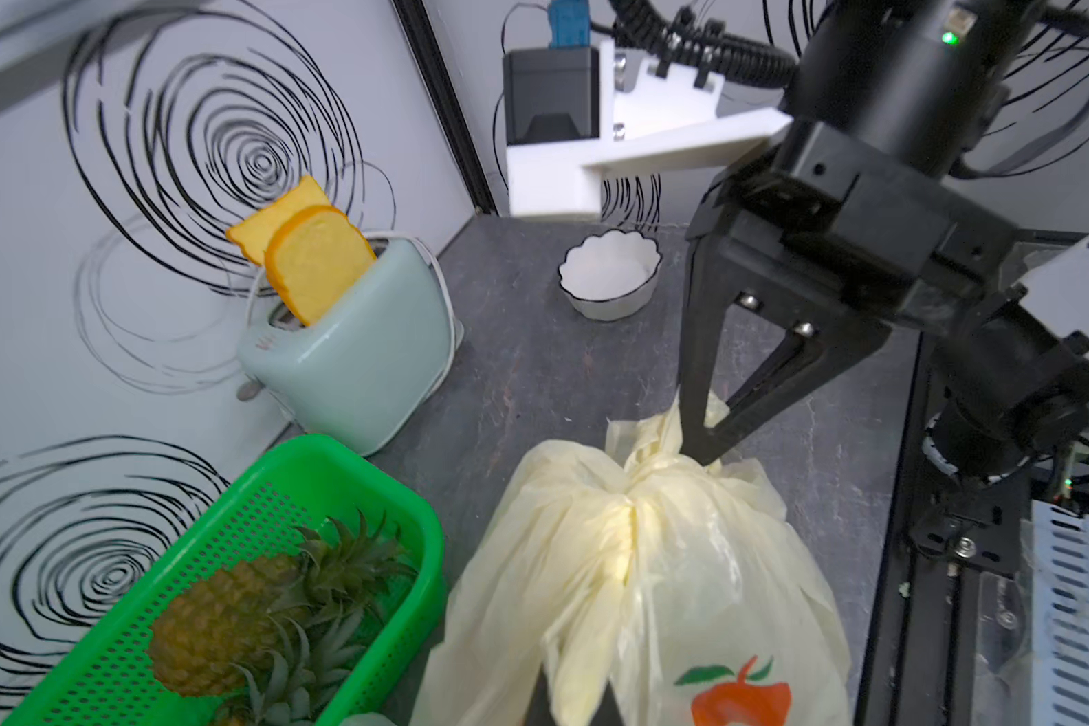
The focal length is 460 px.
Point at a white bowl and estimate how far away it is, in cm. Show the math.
Location: (612, 267)
Edges: (562, 289), (660, 262)
Size in pixels = √((660 − 562)² + (289 − 262)²) = 102 px
Actual size ≈ 13.5 cm
Distance from the camera = focal length × actual size / size in pixels = 460 × 13.5 / 102 = 60.9 cm
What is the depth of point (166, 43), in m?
0.491
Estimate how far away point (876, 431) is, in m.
0.443
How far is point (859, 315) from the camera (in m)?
0.151
